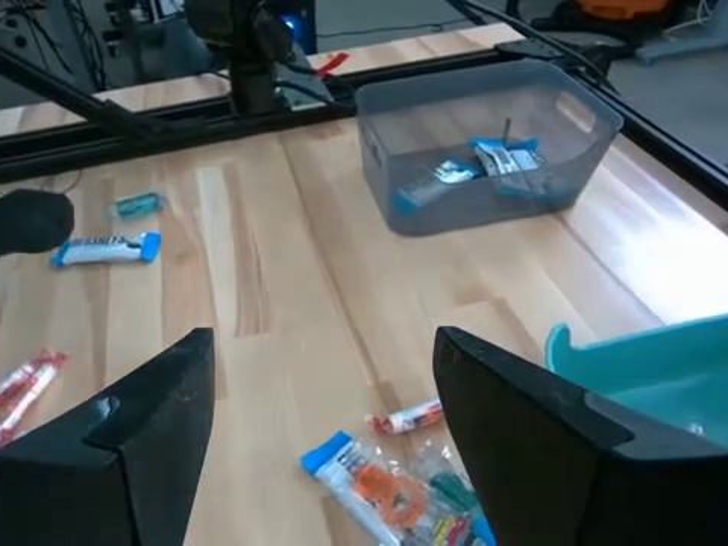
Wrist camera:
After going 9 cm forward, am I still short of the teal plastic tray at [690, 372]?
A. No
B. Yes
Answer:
B.
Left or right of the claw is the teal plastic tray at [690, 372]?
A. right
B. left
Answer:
A.
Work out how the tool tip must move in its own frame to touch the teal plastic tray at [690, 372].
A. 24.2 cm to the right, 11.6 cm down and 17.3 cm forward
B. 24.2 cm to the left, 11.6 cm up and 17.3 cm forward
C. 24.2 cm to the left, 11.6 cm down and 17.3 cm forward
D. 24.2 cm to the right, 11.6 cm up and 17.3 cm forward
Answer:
A.
